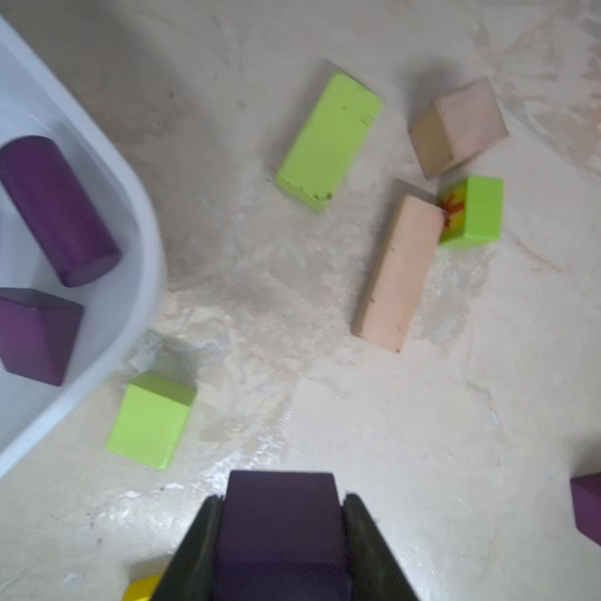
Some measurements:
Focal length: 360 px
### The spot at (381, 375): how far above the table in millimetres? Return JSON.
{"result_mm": 0}

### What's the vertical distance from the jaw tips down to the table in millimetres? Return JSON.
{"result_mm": 99}

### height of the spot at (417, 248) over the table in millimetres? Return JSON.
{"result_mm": 15}

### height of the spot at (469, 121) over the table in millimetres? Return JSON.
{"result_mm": 30}

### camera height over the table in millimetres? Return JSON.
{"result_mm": 194}

